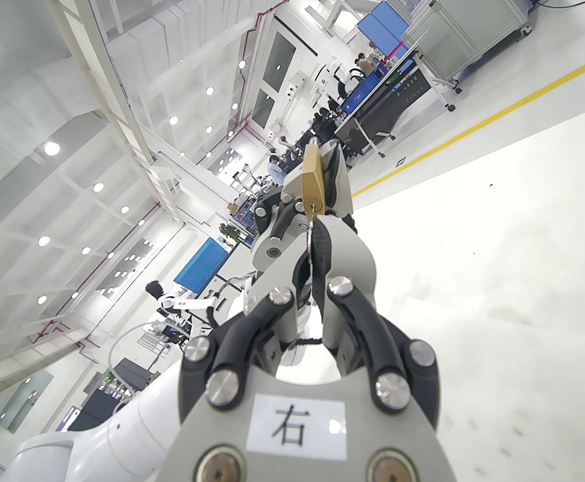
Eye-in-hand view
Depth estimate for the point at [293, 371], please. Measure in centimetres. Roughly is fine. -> The camera is 48 centimetres from the point at [293, 371].
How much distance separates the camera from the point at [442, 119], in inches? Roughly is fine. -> Looks like 78 inches.
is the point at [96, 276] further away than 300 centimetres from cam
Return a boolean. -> true
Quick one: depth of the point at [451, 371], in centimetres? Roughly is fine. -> 23 centimetres, roughly.
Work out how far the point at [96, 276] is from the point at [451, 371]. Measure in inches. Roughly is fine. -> Roughly 297 inches in a straight line.
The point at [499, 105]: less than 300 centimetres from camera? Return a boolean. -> true
